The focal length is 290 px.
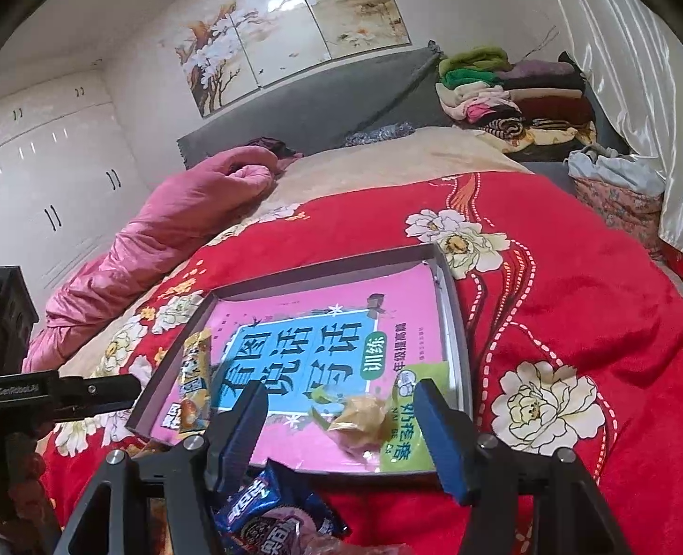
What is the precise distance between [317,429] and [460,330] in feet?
0.403

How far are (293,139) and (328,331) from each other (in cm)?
198.2

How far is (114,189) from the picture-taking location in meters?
2.014

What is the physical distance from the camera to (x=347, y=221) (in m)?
0.497

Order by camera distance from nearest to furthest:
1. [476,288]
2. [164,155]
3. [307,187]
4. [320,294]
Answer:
[476,288] → [320,294] → [307,187] → [164,155]

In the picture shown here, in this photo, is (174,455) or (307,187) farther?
(307,187)

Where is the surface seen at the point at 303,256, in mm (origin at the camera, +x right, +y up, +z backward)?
(-57, 33, -435)

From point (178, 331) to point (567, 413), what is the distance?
1.411ft

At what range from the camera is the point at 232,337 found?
313 mm

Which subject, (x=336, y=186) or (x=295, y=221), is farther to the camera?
(x=336, y=186)

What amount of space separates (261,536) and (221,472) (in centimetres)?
9.5

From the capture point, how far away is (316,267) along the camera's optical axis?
1.086 ft

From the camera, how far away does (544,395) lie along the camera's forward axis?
15.5cm

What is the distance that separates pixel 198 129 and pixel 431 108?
1857 millimetres

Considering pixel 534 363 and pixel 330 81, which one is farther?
pixel 330 81

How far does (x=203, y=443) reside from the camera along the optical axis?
0.222ft

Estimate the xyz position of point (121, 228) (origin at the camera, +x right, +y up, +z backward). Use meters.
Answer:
(-2.040, 0.524, -2.082)

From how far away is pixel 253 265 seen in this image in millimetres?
472

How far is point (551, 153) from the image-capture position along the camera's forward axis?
43.16 inches

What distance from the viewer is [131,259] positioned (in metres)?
0.646

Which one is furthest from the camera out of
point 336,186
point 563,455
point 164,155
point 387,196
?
point 164,155

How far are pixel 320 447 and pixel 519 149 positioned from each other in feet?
5.084

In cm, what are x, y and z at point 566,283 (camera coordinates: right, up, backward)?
(19.7, 0.1, -19.7)
